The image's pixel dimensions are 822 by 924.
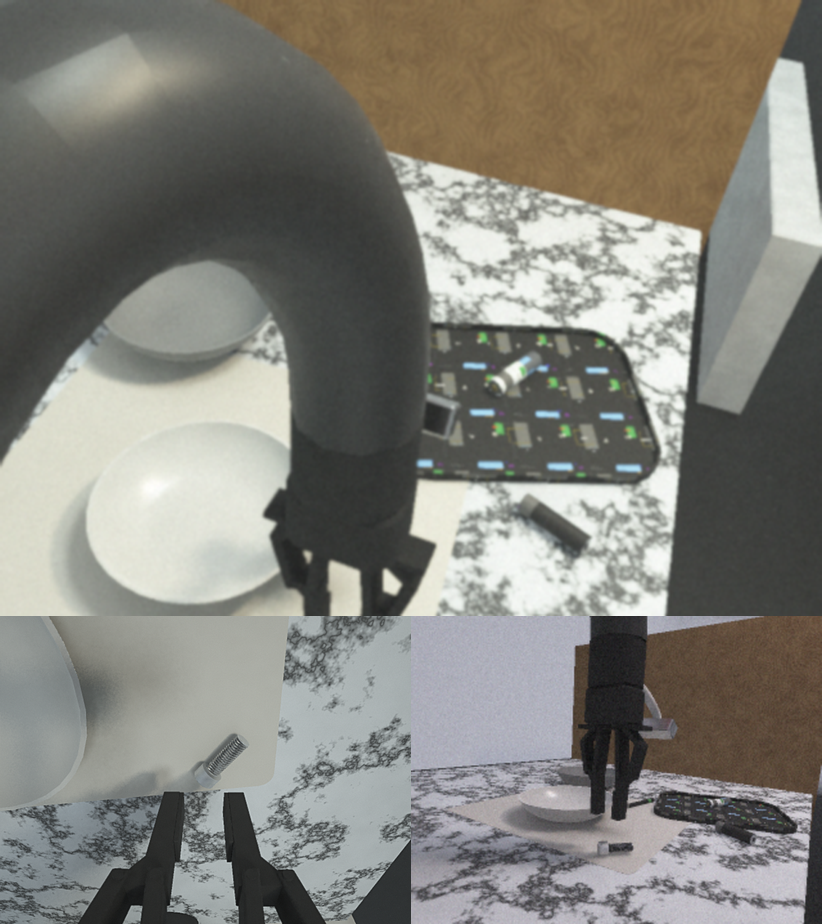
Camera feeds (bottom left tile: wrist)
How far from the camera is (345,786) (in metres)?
0.212

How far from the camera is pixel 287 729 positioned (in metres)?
0.176

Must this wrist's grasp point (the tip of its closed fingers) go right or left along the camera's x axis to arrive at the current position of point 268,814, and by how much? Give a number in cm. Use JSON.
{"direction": "right", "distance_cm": 6.2}

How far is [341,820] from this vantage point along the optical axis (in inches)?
9.45

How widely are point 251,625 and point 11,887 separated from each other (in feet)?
1.281

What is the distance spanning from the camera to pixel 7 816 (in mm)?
225

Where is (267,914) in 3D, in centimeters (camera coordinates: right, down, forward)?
(9.6, 22.3, 36.9)

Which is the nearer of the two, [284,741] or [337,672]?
[337,672]

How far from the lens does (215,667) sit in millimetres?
148

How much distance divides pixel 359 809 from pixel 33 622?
28.2cm

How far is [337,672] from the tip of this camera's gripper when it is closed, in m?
0.118

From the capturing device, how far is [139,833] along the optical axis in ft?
0.801

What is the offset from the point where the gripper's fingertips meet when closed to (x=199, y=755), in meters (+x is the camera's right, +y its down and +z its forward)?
(-0.003, -0.032, 0.038)

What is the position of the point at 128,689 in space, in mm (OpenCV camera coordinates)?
(-50, -52, 155)

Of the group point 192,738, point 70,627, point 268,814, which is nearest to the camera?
point 70,627

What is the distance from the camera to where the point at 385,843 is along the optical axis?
0.265 m

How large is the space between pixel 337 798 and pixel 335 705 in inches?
3.75

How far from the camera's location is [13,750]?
17.0cm

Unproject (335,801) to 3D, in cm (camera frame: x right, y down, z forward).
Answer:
(12.1, 3.0, 22.3)

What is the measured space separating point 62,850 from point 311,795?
262 millimetres

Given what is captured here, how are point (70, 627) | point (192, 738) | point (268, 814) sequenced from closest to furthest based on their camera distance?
point (70, 627) < point (192, 738) < point (268, 814)

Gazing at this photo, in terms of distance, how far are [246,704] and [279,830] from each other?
145 mm

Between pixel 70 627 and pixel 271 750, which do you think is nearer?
pixel 70 627

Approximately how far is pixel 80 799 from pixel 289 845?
21.7 cm

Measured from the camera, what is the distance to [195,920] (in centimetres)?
36.8
